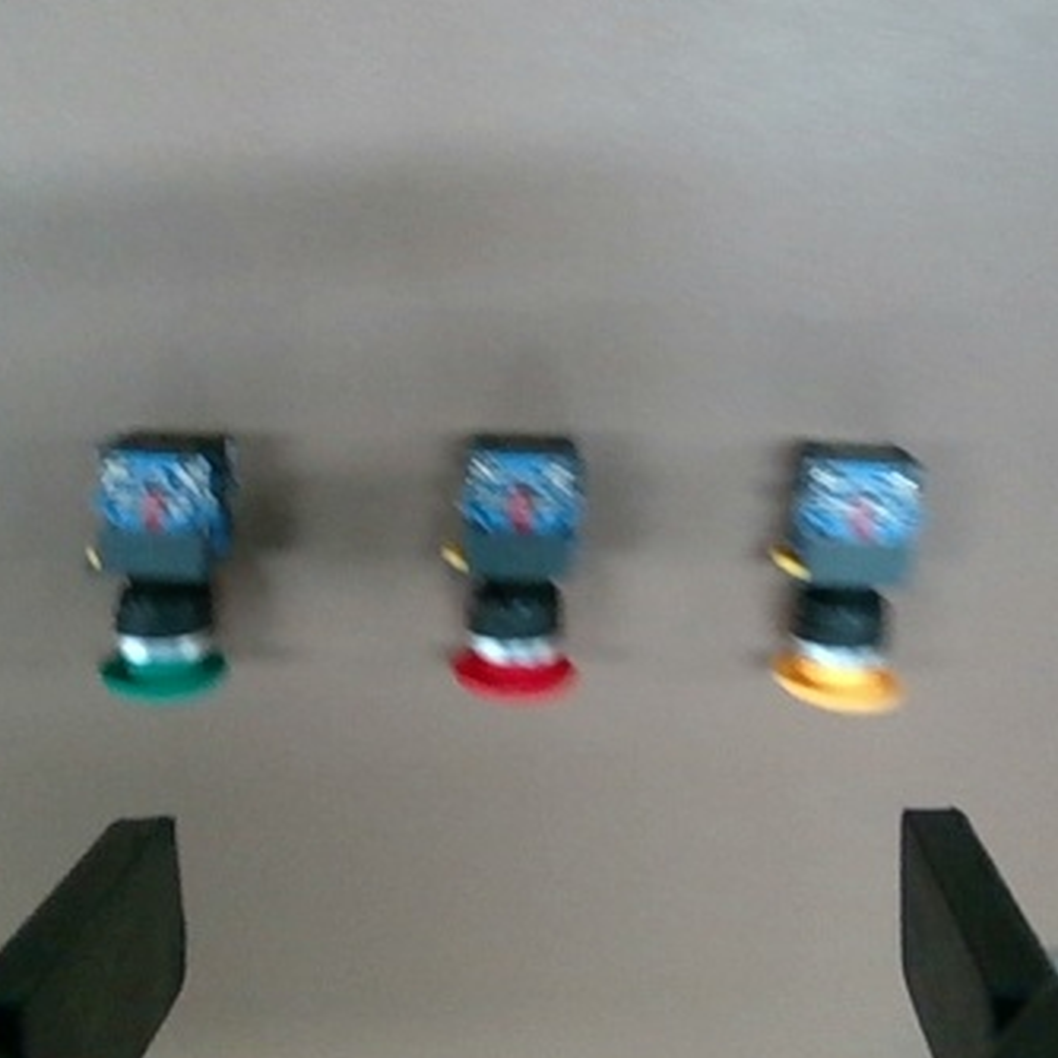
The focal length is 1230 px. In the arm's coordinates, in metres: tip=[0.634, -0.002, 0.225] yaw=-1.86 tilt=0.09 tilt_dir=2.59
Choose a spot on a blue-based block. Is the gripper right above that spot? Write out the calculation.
Blue-based block: at (527, 479)
Where the gripper would land: (595, 437)
Gap right in the image ≈ -0.019 m
Gap up in the image ≈ -0.006 m
Image right, in the arm's axes = (cos(yaw), sin(yaw)) = (cos(-1.86), sin(-1.86)) = (-0.285, -0.958)
Image up, in the arm's axes = (-sin(yaw), cos(yaw)) = (0.958, -0.285)
Move = gap right · image right + gap up · image up = -0.019 · (-0.285, -0.958) + (-0.006) · (0.958, -0.285) = (0.000, 0.020) m
Goal = tip + move = (0.634, -0.002) + (0.000, 0.020) = (0.634, 0.018) m
Length of the move = √(0.000² + 0.020²) = 0.02000 m
Lined up (within 0.02 m)? 0.02000 ≥ 0.02, so no
